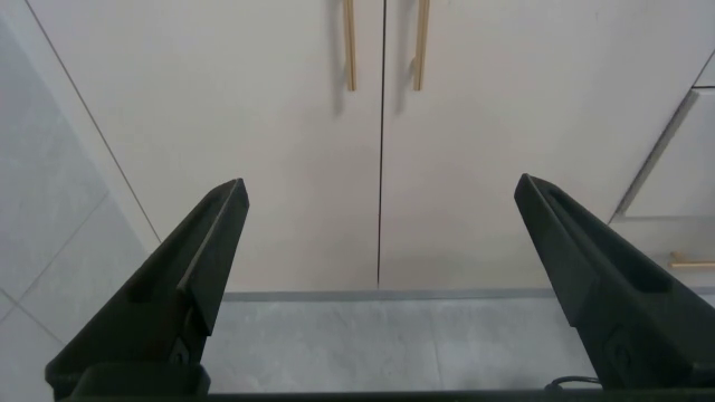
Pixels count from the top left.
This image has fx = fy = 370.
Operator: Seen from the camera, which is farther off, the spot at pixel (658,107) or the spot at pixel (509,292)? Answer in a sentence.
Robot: Out of the spot at pixel (658,107) and the spot at pixel (509,292), the one further from the camera is the spot at pixel (509,292).
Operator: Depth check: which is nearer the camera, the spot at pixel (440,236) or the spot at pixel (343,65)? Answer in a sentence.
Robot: In the depth comparison of the spot at pixel (440,236) and the spot at pixel (343,65), the closer one is the spot at pixel (343,65).
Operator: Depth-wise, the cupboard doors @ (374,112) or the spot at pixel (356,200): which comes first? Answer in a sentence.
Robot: Depth-wise, of the cupboard doors @ (374,112) and the spot at pixel (356,200), the nearer is the cupboard doors @ (374,112).
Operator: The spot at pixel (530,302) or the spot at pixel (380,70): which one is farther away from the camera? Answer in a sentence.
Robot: Comparing the spot at pixel (530,302) with the spot at pixel (380,70), the object at greater depth is the spot at pixel (530,302).
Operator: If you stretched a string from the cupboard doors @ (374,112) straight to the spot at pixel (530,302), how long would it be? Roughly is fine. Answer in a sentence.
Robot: The segment joining the cupboard doors @ (374,112) and the spot at pixel (530,302) has a length of 64cm.
